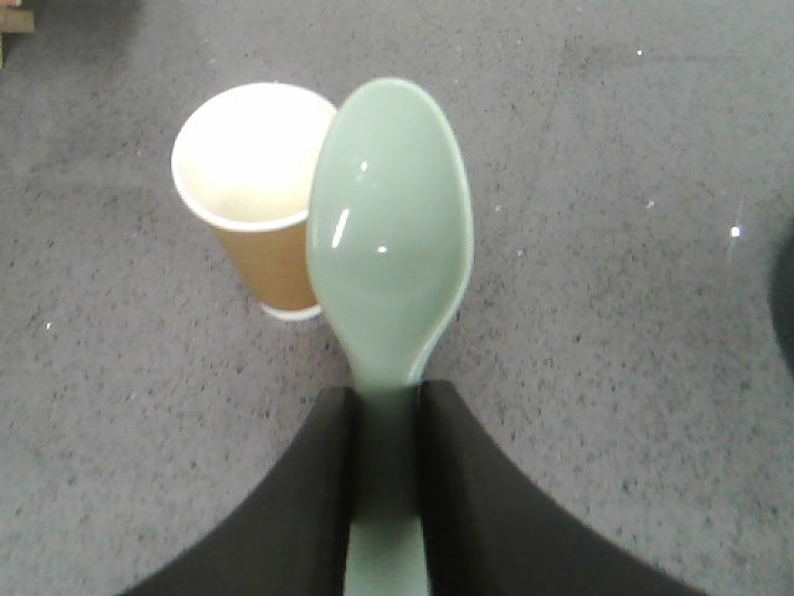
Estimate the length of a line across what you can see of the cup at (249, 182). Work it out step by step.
Real size ≈ 10.1 cm
Edge pixels: (242, 277), (257, 83)
Size in pixels = √((257 − 242)² + (277 − 83)²) = 195 px
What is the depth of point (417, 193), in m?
0.138
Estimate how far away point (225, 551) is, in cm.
6.7
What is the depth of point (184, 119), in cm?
48.0
